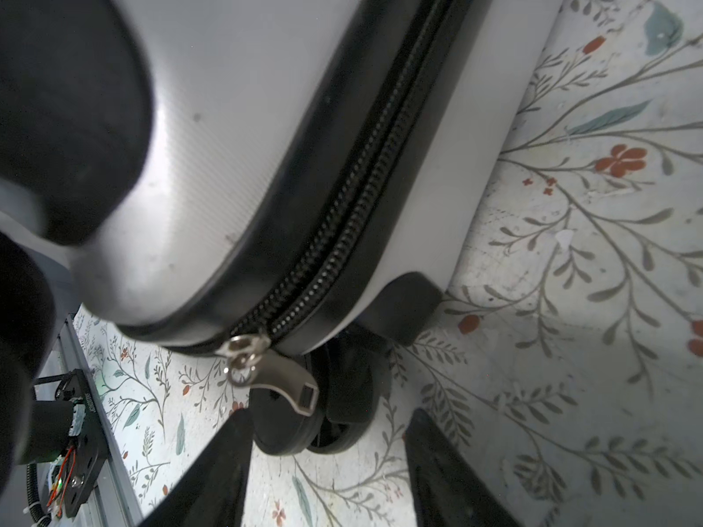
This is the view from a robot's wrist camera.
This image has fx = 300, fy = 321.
The point at (510, 259) and the point at (513, 448): which one is nearer to the camera? -> point at (513, 448)
Taking 57 mm as the threshold, is the point at (581, 330) beyond it from the camera? (yes/no) -> yes
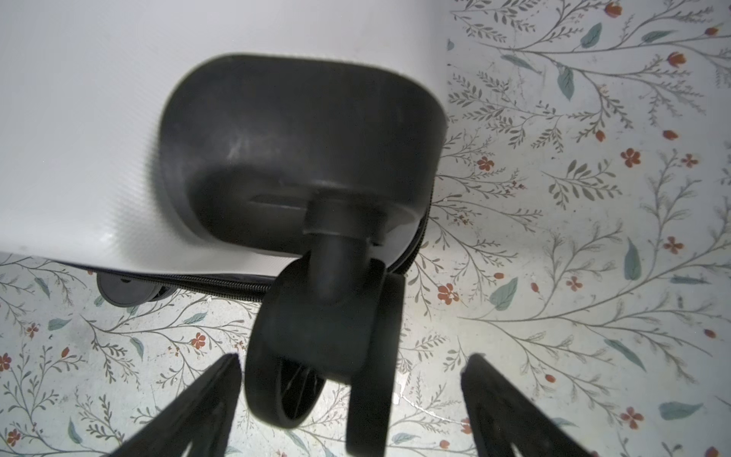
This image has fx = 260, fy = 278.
The point at (371, 85) and the point at (463, 180): which one is nearer to the camera? -> point at (371, 85)
Taking 120 mm as the threshold, is the point at (111, 86) beyond it from the camera? (yes/no) -> no
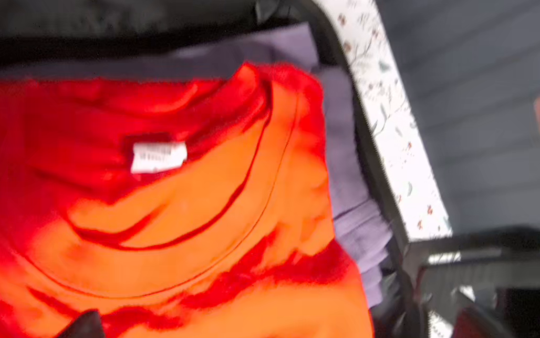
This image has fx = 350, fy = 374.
The point at (458, 27) and the point at (285, 57): which one is nearer to the camera? -> point at (285, 57)
Taking 100 mm as the threshold, is the point at (193, 191) beyond it from the camera? (yes/no) -> yes
